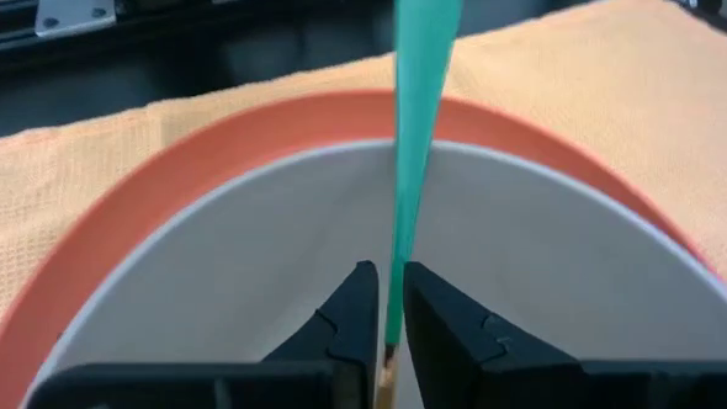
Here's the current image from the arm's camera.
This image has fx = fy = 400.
range to the spot at pixel (546, 144) ... 0.184 m
camera-to-spot at pixel (68, 47) distance ... 0.287 m
the spot at pixel (211, 14) depth from viewpoint ... 0.307 m
the spot at pixel (343, 341) z-depth ... 0.063 m
